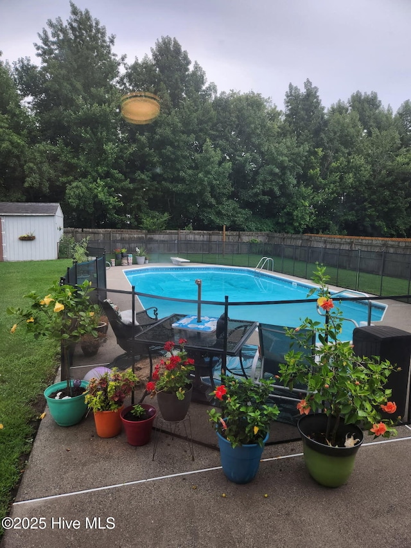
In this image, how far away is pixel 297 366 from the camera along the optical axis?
2.23 meters

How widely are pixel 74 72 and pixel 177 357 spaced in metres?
28.1

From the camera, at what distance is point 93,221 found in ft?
77.2

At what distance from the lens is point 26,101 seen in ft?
80.0

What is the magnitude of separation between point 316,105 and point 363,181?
9793 millimetres

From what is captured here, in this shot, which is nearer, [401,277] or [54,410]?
[54,410]

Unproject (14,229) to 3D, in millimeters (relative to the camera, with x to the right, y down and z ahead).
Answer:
(-8530, -2007, 14836)

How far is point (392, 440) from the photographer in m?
2.74

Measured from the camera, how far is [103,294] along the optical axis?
14.3 ft

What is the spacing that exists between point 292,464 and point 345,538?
63 cm

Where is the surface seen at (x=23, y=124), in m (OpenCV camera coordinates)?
(-11.96, -9.83, 21.83)

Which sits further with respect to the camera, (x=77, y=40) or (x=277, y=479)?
(x=77, y=40)

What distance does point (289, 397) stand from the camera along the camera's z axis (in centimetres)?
302

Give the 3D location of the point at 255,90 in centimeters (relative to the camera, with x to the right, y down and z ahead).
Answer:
(409, -1485, 2695)

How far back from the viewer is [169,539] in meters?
1.81

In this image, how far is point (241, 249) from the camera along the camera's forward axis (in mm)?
21891

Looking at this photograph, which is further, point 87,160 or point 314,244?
point 87,160

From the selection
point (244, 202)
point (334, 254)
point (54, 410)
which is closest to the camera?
point (54, 410)

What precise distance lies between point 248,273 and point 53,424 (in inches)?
575

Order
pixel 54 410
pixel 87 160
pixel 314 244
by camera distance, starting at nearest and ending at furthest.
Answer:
pixel 54 410, pixel 314 244, pixel 87 160

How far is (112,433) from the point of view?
9.00ft

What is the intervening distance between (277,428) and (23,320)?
2.35m

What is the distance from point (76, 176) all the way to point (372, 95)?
29.6m
